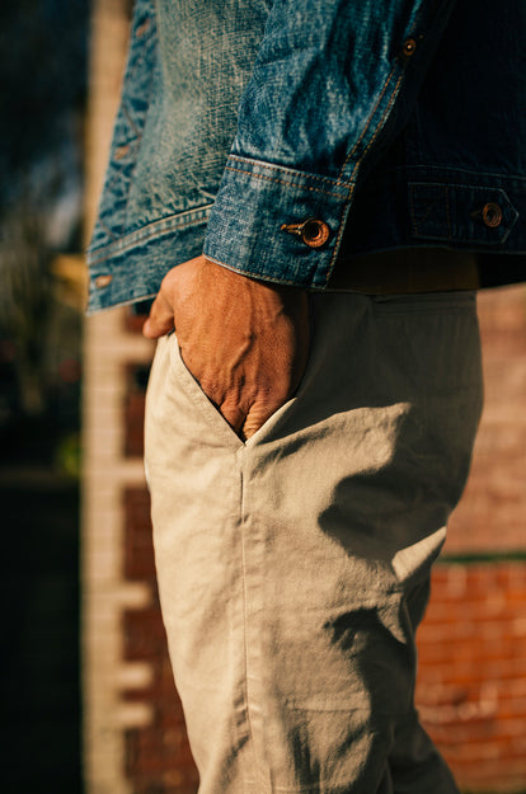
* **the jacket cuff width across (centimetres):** 8
